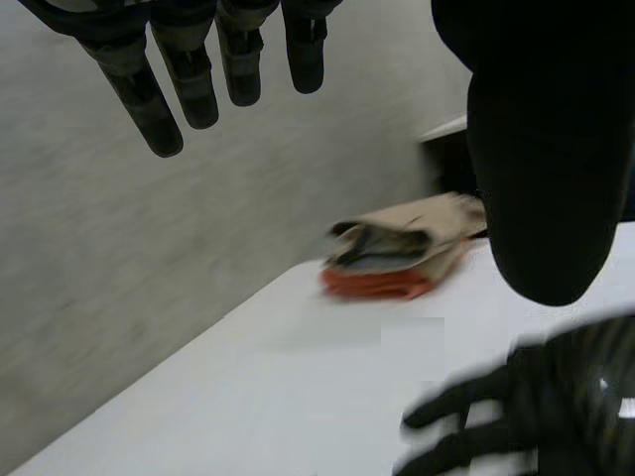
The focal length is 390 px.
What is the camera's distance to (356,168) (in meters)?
1.292

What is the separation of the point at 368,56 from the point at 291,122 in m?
0.583

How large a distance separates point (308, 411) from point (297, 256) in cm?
61.3

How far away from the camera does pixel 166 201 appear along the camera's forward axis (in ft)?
2.443

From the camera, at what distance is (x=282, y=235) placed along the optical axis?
3.228 feet

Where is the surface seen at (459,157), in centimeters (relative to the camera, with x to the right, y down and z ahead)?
(65.0, -38.7, 178.5)

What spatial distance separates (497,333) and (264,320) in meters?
0.410

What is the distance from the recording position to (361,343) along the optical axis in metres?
0.517

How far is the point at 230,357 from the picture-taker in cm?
61.7

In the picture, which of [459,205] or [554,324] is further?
[459,205]

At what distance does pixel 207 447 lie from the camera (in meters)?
0.422

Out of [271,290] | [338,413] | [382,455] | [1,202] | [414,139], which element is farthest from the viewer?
[414,139]

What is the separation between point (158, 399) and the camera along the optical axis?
57.0cm

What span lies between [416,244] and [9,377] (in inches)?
23.54

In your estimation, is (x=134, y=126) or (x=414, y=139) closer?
(x=134, y=126)

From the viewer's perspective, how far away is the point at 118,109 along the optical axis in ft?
2.273

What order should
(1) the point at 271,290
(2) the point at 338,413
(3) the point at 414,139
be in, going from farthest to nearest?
1. (3) the point at 414,139
2. (1) the point at 271,290
3. (2) the point at 338,413

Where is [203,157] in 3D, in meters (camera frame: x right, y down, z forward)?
(-0.243, -0.179, 0.824)

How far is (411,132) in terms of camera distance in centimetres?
166.5

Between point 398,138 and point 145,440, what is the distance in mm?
1370

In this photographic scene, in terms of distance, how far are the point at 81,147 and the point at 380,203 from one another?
38.05 inches

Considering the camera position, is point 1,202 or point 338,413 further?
point 1,202

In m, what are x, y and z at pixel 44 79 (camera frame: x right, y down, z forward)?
(-0.431, -0.254, 0.606)
